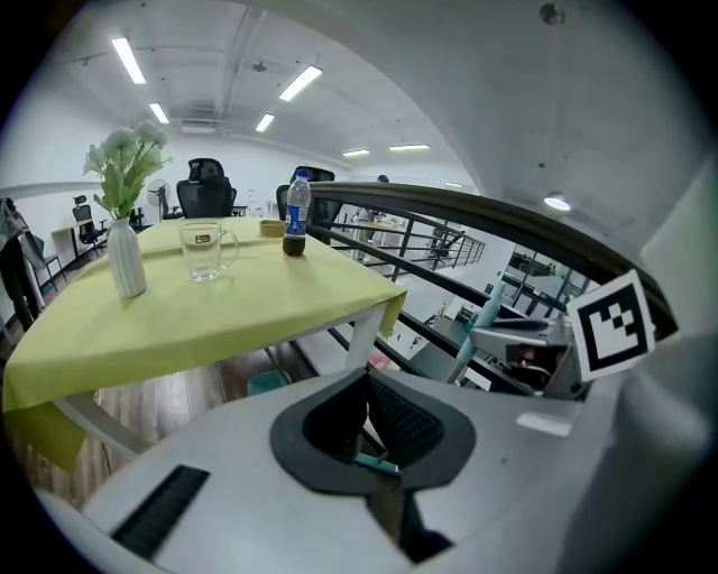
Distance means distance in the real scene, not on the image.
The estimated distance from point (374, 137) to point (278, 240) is 509.9 cm.
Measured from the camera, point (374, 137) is 375.0 cm away.
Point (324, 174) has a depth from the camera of 110.9 cm.
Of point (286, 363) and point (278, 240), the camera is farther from point (286, 363).
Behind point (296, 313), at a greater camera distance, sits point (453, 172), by 368.6 cm.
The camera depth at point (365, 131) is 355.9 cm.
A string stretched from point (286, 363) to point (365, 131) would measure 532.0 cm.
